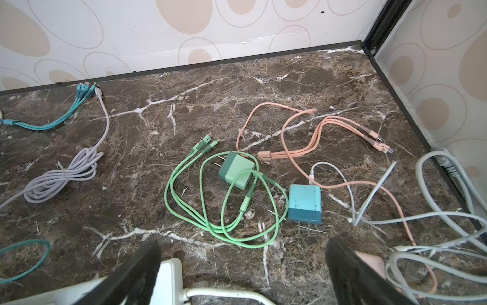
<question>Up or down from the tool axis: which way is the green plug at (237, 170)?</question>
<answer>Move the gripper down.</answer>
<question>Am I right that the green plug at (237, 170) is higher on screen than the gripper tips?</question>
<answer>Yes.</answer>
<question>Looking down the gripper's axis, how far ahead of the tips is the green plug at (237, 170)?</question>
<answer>Something like 6.1 in.</answer>
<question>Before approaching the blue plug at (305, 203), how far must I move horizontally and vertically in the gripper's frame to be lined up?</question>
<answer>Go 3.3 in right and 2.9 in down.</answer>
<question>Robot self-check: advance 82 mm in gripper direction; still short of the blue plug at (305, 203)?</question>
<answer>Yes.</answer>
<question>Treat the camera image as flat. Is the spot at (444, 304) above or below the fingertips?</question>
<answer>The spot at (444, 304) appears below the fingertips in the camera image.</answer>
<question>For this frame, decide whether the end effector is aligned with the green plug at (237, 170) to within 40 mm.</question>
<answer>No.</answer>
